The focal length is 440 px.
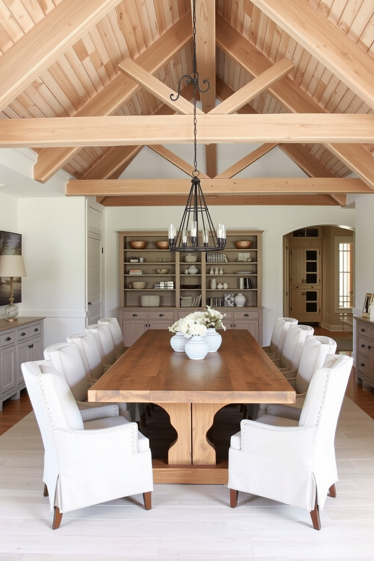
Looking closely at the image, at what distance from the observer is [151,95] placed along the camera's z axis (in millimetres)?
6227

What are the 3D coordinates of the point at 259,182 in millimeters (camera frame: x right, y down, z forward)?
(972, -1316, 5953)

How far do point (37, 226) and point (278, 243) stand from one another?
3.90 meters

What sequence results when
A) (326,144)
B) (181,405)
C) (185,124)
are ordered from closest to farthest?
(181,405) → (185,124) → (326,144)

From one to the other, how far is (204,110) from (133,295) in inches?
132

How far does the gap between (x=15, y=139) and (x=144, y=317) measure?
407cm

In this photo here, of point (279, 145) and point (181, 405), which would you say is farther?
point (279, 145)

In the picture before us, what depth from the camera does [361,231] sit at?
6562 millimetres

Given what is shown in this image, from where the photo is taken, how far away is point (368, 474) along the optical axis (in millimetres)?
3176

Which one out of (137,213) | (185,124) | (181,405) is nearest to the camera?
(181,405)

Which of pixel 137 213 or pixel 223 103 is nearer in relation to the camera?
pixel 223 103

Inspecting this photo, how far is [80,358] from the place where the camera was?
3395 mm

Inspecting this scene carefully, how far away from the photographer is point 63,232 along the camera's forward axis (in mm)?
6410

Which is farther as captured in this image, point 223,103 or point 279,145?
point 279,145

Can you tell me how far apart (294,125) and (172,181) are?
2.45 meters

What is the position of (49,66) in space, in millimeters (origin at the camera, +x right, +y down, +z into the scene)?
(-1056, -1640, 3406)

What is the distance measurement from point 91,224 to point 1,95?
3646 mm

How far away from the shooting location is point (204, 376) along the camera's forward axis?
2963 mm

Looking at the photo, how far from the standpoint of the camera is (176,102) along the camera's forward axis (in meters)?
3.98

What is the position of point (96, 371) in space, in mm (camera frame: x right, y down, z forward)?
(-769, 776, 3785)

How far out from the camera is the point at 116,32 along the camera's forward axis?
4.23 metres

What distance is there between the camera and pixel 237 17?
15.3 ft

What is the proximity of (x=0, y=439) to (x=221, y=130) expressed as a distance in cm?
328
